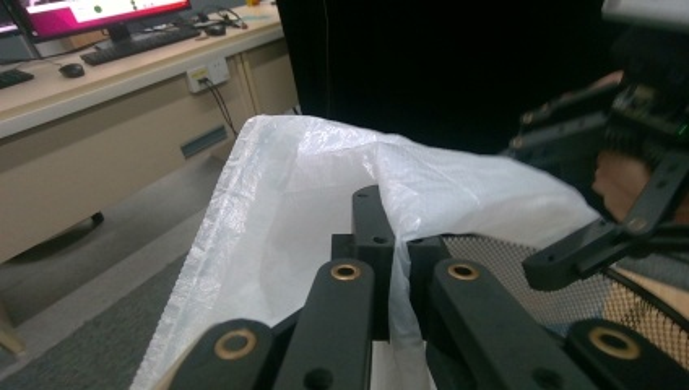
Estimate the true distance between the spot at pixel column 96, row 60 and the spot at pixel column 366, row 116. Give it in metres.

1.0 metres

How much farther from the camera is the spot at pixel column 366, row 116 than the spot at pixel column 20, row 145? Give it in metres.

0.4 metres

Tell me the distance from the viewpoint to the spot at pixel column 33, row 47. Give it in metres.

1.3 metres

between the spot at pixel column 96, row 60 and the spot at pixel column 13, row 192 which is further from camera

The spot at pixel column 96, row 60

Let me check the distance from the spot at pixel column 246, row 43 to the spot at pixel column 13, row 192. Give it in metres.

0.9 metres

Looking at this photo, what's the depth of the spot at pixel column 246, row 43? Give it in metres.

1.4 metres

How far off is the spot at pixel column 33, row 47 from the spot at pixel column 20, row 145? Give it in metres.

0.5 metres

